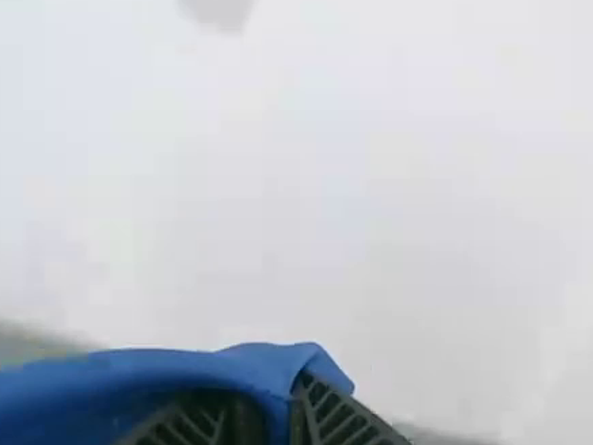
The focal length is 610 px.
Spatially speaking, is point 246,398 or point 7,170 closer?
point 246,398

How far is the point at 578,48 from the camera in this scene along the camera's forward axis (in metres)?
0.562

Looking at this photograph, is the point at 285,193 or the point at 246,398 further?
the point at 285,193

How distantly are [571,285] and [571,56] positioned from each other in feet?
0.806

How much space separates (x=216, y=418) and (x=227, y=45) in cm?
46.5

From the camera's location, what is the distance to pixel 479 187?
610 mm

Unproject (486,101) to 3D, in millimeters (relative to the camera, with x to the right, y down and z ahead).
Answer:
(175, -111, 575)

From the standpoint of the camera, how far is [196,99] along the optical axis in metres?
0.551

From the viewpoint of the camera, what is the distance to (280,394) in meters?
0.119

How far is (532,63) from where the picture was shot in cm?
56.4

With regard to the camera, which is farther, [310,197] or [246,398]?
[310,197]

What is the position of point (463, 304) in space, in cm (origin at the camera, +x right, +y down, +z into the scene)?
(18.1, 8.9, 66.4)

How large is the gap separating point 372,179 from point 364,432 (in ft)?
1.656

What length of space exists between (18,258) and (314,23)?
1.158 feet

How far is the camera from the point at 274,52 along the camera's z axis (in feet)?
1.775

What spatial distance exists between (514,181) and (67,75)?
425mm

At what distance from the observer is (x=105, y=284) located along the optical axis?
61.3 centimetres

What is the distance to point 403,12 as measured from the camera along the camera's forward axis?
0.538 meters

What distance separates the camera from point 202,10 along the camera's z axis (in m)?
0.522

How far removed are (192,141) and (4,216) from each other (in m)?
0.190

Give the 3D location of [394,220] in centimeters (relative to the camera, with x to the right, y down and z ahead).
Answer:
(9.8, -0.2, 61.6)
